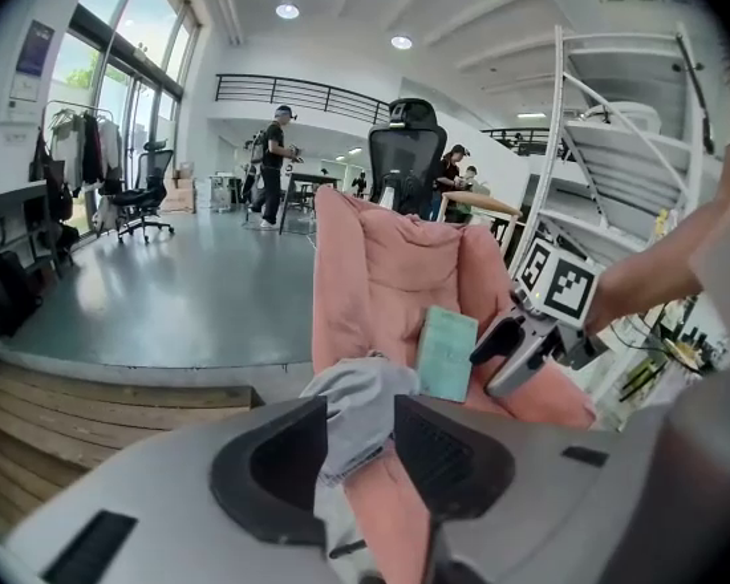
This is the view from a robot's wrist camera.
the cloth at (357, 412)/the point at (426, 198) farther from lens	point at (426, 198)
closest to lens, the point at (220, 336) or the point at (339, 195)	point at (339, 195)
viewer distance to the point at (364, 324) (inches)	16.3
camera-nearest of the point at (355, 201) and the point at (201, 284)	point at (355, 201)
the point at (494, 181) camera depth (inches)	132.1
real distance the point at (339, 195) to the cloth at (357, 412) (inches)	18.5
